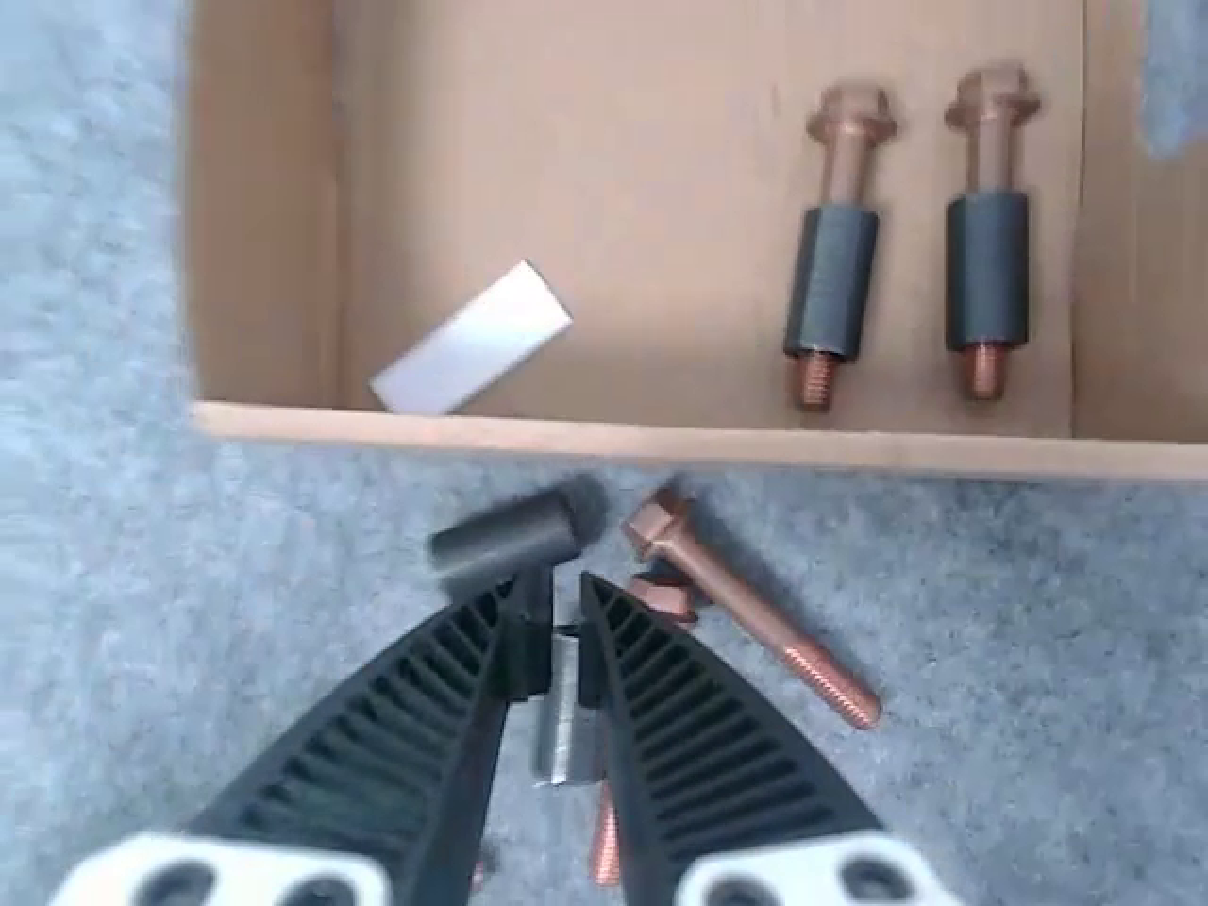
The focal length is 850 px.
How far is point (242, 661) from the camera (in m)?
0.22
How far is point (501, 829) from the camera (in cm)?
21.3
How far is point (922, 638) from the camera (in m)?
0.21
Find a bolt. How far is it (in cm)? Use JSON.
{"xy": [661, 533], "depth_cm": 19.9}
